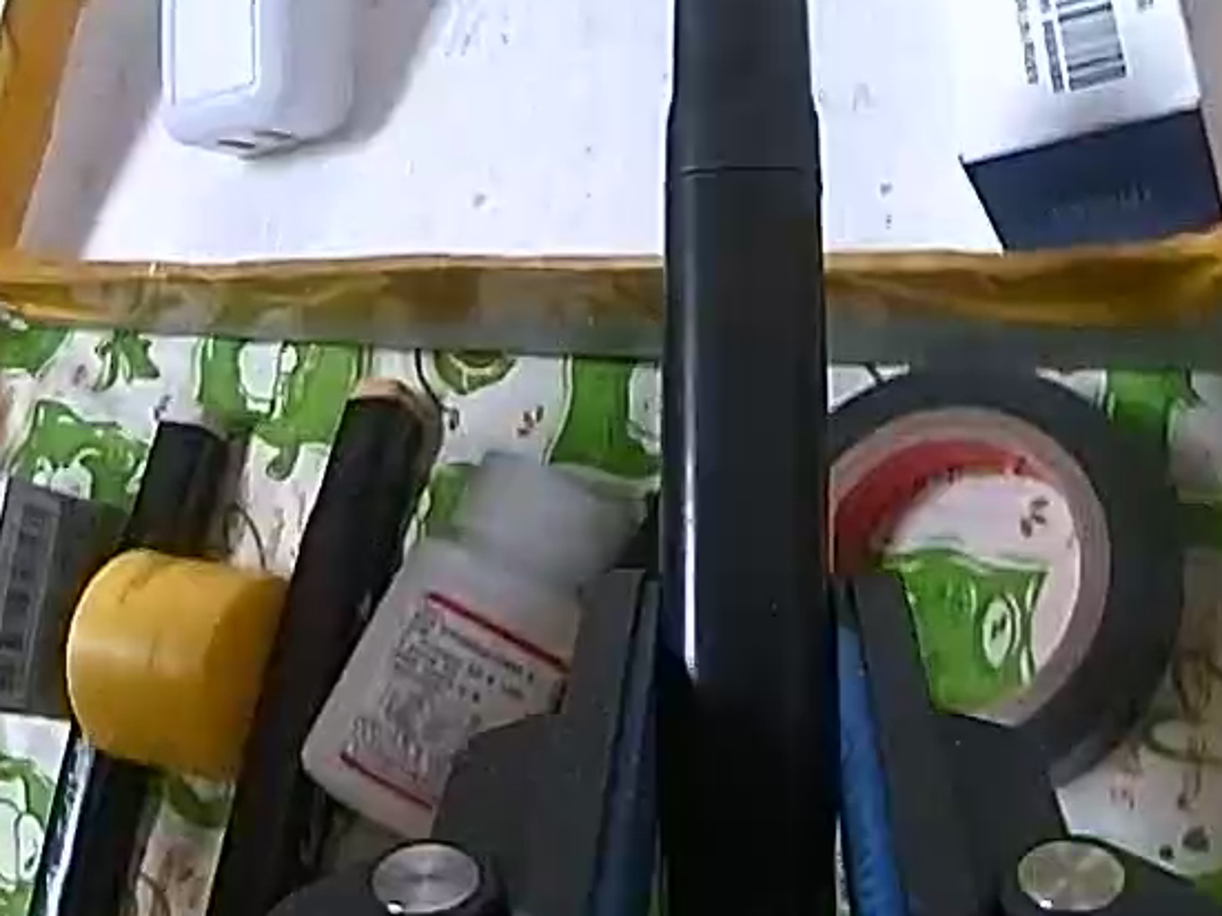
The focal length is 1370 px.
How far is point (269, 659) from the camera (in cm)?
21.7
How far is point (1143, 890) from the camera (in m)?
0.077
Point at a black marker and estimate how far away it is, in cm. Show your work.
Pixel: (746, 728)
Endpoints: (666, 619), (828, 619)
Apparent span = 828 - 666 = 162 px
True span ≈ 1.4 cm
Depth = focal length * true span / apparent span = 1370 * 1.4 / 162 = 11.8 cm
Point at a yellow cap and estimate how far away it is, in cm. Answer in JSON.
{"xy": [167, 648], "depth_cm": 21.1}
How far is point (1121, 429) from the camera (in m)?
0.192
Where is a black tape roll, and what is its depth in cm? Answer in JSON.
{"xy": [905, 440], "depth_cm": 19.1}
